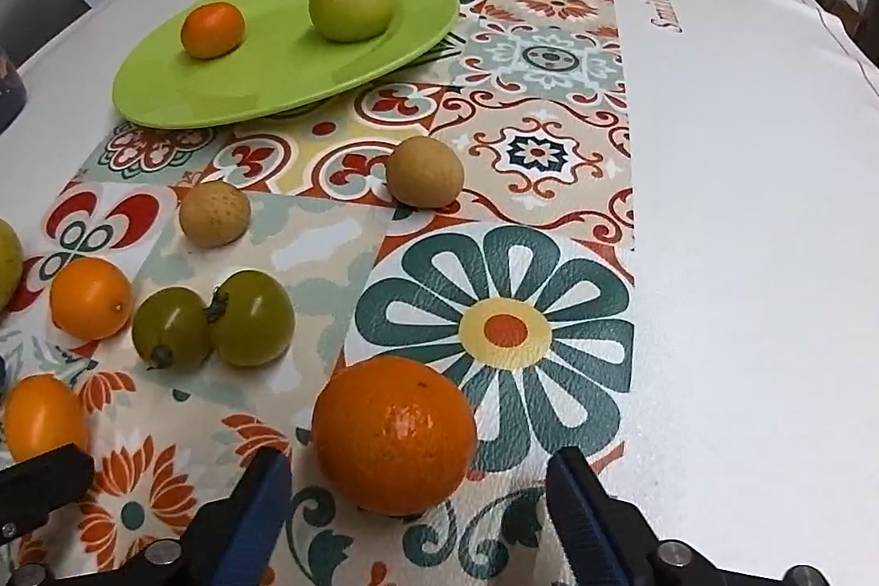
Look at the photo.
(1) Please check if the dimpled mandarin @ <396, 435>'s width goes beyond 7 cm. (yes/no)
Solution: no
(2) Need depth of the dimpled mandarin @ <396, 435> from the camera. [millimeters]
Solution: Around 108 mm.
